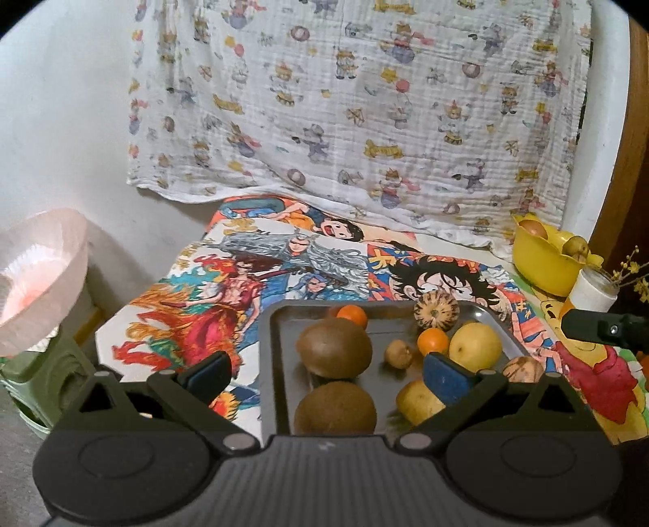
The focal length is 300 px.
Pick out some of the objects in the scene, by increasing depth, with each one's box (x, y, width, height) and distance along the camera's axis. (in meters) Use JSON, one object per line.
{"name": "brown round fruit", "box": [294, 381, 83, 54], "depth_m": 0.189}
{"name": "brown round fruit", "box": [503, 356, 41, 27], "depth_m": 0.240}
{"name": "brown round fruit", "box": [296, 317, 76, 62], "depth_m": 0.247}
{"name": "gray metal tray", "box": [259, 300, 269, 143], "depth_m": 0.252}
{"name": "yellow round fruit", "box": [448, 322, 55, 51], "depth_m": 0.262}
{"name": "small brown nut", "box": [384, 339, 29, 30], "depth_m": 0.277}
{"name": "small orange fruit", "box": [417, 328, 33, 28], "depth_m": 0.291}
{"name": "small orange fruit", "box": [336, 304, 32, 25], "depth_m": 0.314}
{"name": "brown round fruit", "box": [414, 290, 46, 42], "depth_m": 0.320}
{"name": "yellow bowl", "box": [513, 214, 90, 83], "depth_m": 0.435}
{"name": "brown round fruit", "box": [562, 236, 27, 28], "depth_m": 0.450}
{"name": "white patterned cloth", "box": [129, 0, 462, 257], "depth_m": 0.461}
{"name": "brown round fruit", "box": [518, 219, 30, 21], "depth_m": 0.468}

